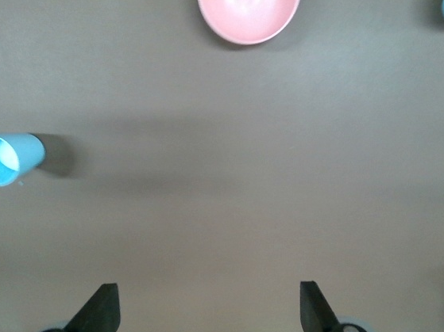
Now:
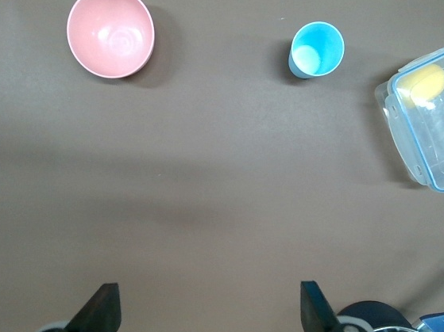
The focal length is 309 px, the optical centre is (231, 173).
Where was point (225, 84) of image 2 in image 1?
[364, 38]
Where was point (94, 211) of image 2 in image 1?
[220, 189]
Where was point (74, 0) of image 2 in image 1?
out of view
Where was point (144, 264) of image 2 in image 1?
[273, 239]
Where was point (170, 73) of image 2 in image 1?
[302, 31]
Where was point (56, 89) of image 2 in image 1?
[174, 60]
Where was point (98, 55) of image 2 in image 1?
[225, 17]
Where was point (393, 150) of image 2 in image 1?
out of view
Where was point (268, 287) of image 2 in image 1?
[401, 252]
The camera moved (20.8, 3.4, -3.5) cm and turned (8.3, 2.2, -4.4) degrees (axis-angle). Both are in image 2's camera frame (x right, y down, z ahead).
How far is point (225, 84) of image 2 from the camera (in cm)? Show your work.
In image 1: (364, 38)
Lens distortion: small
Without the rotation = (364, 38) rotated by (-8.3, -2.2, 4.4) degrees = (352, 99)
Shift in x = 352 - 225 = 127 px
Pixels from centre = 352 - 231 = 121 px
Depth = (focal length * move right - pixels from centre * move ahead) / shift = (309 * 20.8 - 121 * (-3.5)) / 127 = (6427.2 - (-423.5)) / 127 = 6850.7 / 127 = 53.9 cm
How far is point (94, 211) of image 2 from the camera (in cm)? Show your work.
In image 1: (220, 189)
Lens distortion: small
Without the rotation = (220, 189) rotated by (-8.3, -2.2, 4.4) degrees = (205, 233)
Shift in x = 205 - 94 = 111 px
Pixels from centre = 205 - 231 = -26 px
Depth = (focal length * move right - pixels from centre * move ahead) / shift = (309 * 20.8 - (-26) * (-3.5)) / 111 = (6427.2 - 91) / 111 = 6336.2 / 111 = 57.1 cm
